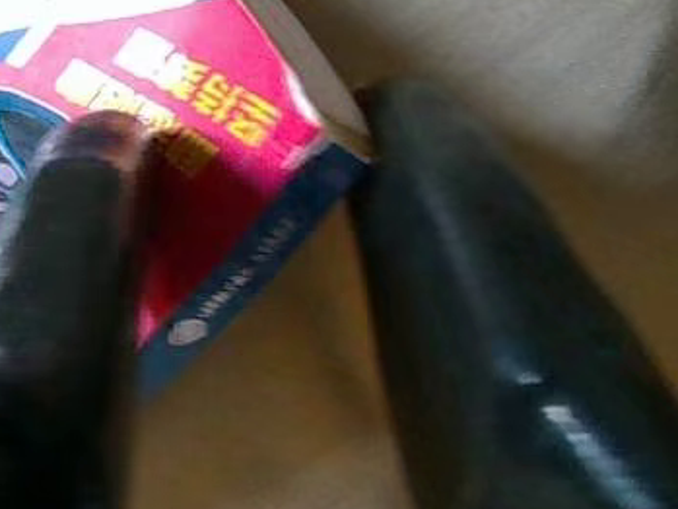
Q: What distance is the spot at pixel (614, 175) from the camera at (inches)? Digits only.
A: 4.2
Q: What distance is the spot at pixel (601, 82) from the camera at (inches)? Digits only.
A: 4.1
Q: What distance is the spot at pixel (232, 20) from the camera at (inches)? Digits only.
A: 3.7
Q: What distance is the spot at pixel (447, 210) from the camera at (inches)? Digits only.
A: 2.8
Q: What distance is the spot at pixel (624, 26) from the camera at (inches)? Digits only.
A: 4.0
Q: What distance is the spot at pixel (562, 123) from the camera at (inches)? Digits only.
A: 4.1
